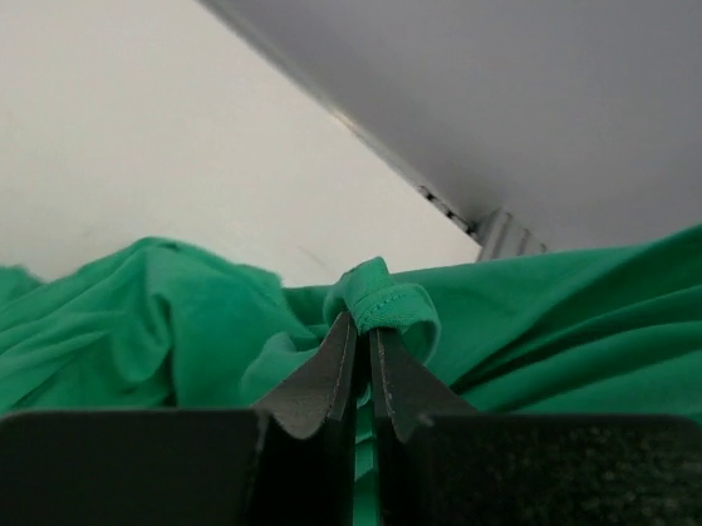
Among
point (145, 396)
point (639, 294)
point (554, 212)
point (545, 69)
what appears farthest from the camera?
point (554, 212)

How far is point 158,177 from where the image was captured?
37.4 cm

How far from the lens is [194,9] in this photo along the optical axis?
17.25 inches

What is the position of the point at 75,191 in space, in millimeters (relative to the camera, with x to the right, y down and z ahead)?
(-188, -49, 342)

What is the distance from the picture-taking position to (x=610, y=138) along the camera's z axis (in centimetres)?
43.5

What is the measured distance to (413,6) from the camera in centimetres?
42.7

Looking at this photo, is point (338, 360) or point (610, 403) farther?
point (610, 403)

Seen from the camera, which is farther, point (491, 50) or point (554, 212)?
point (554, 212)

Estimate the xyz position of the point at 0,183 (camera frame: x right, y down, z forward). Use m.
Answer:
(-0.224, -0.051, 0.321)

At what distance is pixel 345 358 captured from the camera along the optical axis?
0.345 ft

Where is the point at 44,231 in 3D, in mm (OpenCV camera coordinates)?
(-199, -20, 324)

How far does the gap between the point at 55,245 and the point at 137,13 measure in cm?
21.3

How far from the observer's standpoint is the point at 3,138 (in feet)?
1.083

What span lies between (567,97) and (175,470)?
0.471 meters

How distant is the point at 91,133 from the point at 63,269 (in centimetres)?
10.4

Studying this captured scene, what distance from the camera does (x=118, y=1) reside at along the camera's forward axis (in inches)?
15.93

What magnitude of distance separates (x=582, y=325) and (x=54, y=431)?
0.492 feet

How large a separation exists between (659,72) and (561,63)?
75 mm

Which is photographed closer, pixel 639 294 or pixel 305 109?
pixel 639 294

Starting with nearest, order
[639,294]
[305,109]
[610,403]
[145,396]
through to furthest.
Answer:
[610,403]
[639,294]
[145,396]
[305,109]

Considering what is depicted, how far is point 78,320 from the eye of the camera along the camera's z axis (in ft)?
0.869

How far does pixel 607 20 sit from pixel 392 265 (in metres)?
0.261

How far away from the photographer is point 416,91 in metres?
0.489
